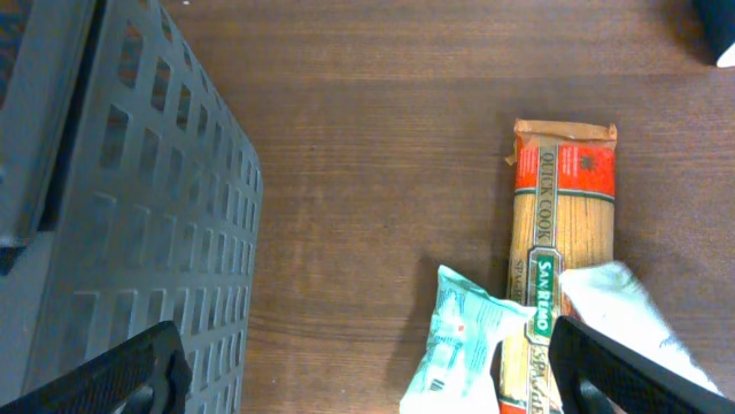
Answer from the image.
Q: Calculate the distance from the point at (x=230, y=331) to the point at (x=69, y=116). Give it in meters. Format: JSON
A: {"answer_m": 0.216}
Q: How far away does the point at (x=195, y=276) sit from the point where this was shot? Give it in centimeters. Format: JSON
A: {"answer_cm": 22.4}
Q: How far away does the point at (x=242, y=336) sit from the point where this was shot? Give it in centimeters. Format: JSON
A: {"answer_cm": 33.7}
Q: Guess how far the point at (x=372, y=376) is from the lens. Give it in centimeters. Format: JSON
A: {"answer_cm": 33.9}
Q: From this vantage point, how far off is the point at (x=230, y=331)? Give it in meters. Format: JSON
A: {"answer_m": 0.297}
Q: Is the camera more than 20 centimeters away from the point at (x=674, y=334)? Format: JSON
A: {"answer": true}
